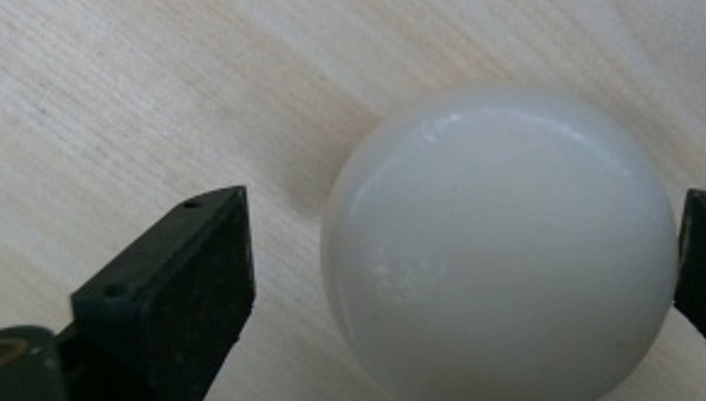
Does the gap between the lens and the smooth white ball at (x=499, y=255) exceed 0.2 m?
no
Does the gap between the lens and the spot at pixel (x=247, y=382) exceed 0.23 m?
no
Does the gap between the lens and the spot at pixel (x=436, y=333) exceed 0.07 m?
yes
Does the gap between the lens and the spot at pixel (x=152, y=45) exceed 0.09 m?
yes
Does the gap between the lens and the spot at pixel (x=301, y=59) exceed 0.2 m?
no
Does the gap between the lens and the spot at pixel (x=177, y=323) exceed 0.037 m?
yes
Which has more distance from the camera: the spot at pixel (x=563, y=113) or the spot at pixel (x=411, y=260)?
the spot at pixel (x=411, y=260)
